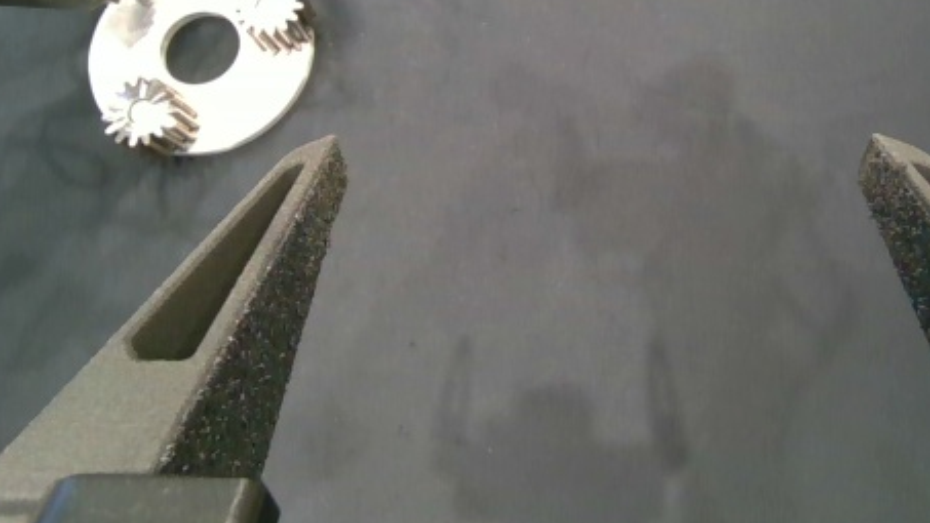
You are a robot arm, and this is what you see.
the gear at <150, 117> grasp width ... 1.6 inches
